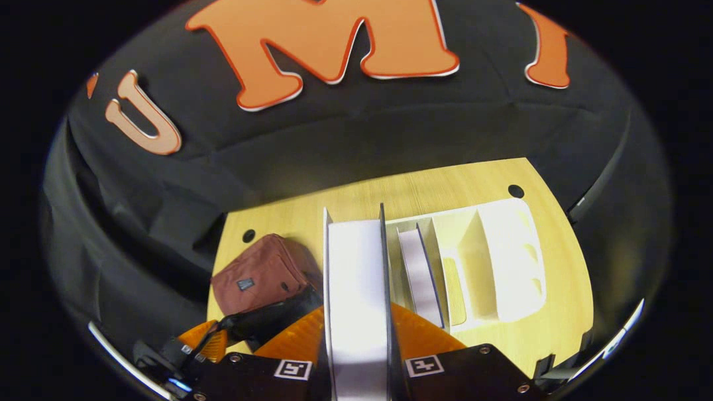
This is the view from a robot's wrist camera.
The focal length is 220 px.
The wooden table seen at <455, 185> appears at a camera distance of 56.1 cm.
The white bookshelf seen at <508, 258> appears at a camera distance of 26.3 cm.
The white book seen at <357, 304> appears at a camera distance of 10.4 cm.
Pixel <343, 337> appears at a camera distance of 9.0 cm.
Pixel <436, 79> appears at a camera distance of 27.6 cm.
